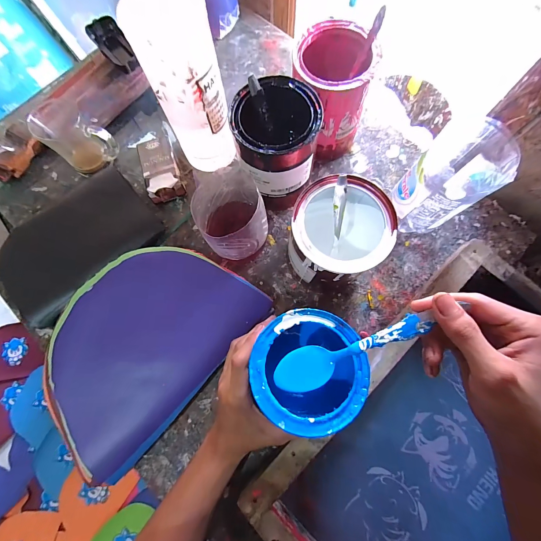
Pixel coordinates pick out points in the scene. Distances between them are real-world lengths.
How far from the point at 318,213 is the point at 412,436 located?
0.316 meters

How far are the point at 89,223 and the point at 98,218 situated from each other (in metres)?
0.014

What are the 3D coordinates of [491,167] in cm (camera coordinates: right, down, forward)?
(26.3, -12.3, 31.8)

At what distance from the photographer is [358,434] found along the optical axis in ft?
1.132

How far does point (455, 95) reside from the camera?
828 millimetres

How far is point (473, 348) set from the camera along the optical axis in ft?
0.636

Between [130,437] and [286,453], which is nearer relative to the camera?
[286,453]

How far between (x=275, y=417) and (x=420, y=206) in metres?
0.299

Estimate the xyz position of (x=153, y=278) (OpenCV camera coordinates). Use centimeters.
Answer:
(-17.1, 1.2, 39.1)

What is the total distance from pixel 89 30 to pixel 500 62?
37.79 inches

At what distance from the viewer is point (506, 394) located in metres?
0.182

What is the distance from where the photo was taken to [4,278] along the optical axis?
390 millimetres

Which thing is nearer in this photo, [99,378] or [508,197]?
[99,378]

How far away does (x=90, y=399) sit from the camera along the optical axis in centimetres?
35.3

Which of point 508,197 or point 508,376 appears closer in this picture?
point 508,376

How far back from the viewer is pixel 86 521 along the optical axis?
34.48 inches

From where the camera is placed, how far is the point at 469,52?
0.752m

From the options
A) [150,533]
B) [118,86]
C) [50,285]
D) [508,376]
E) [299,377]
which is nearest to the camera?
[508,376]

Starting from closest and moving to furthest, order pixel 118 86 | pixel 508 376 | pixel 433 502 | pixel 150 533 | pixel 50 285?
pixel 508 376, pixel 150 533, pixel 433 502, pixel 50 285, pixel 118 86

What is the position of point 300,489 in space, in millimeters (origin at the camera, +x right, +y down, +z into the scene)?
(37, 271, 329)

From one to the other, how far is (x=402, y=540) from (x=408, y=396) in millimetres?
163

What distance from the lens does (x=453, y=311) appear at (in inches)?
8.11

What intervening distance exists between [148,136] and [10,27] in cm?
97.5
